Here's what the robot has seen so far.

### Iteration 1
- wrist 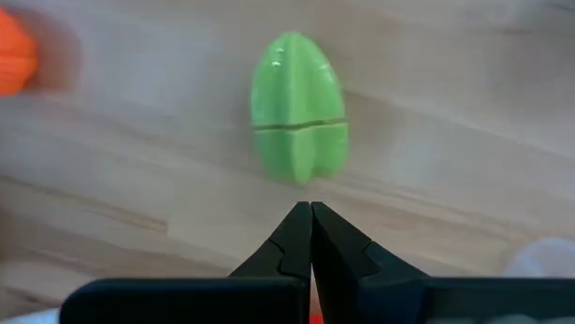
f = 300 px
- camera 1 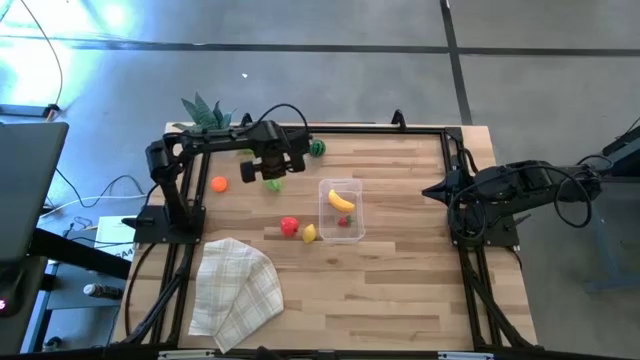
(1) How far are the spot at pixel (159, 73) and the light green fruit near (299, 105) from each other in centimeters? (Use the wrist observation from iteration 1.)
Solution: approx. 10.1 centimeters
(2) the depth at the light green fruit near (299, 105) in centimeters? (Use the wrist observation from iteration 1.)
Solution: approx. 15.0 centimeters

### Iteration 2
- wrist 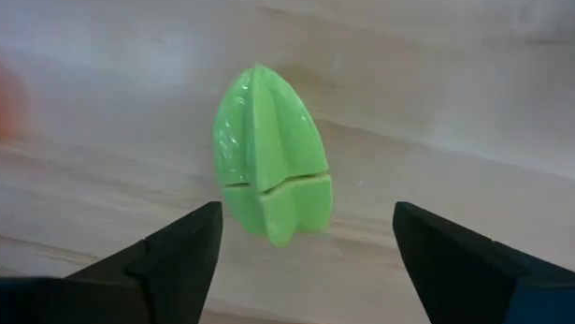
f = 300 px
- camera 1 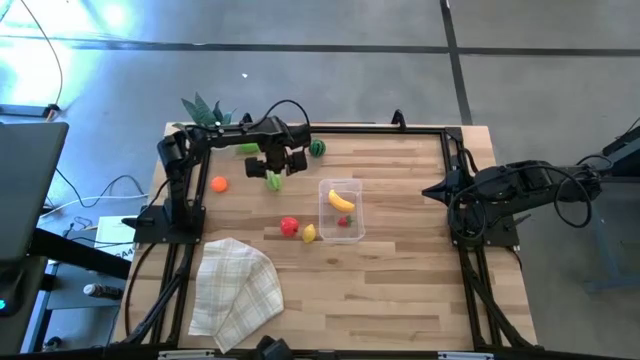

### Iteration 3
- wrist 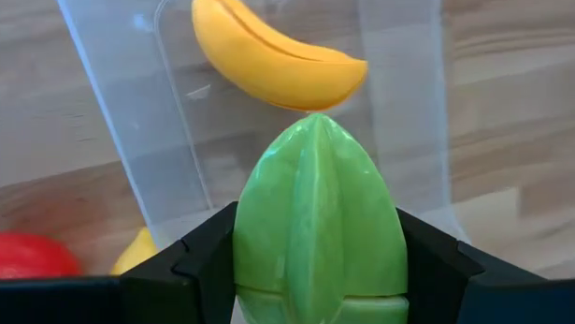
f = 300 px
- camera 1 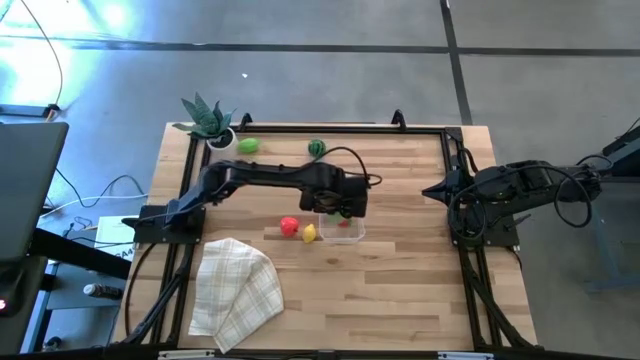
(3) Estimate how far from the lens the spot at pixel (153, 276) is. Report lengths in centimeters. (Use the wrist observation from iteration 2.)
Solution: approx. 6.1 centimeters
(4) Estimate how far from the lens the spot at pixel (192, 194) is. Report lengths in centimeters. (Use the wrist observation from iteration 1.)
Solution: approx. 21.4 centimeters
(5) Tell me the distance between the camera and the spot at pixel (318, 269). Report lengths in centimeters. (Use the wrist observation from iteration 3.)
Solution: approx. 7.8 centimeters
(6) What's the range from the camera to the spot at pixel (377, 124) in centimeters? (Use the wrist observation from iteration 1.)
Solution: approx. 19.1 centimeters
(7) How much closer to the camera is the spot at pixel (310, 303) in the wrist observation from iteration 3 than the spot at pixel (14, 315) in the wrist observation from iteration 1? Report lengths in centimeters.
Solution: 18.0 centimeters
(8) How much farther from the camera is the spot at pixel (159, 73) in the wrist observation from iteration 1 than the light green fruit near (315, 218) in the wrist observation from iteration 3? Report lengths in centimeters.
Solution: 11.3 centimeters
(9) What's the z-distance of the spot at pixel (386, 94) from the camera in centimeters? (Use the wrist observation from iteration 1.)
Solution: approx. 18.5 centimeters
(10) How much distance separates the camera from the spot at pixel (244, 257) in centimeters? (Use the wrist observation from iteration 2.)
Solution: approx. 19.2 centimeters
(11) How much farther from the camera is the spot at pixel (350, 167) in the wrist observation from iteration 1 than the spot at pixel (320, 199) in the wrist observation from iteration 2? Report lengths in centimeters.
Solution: 7.3 centimeters
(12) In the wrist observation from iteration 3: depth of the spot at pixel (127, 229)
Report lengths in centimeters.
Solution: approx. 18.8 centimeters
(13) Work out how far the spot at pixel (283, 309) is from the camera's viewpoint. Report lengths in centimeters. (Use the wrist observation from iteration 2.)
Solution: approx. 20.5 centimeters
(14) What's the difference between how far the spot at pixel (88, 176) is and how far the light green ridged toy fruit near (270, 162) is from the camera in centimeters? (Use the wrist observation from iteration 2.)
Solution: approx. 6.4 centimeters
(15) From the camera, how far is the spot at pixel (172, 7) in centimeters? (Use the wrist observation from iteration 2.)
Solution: approx. 14.2 centimeters
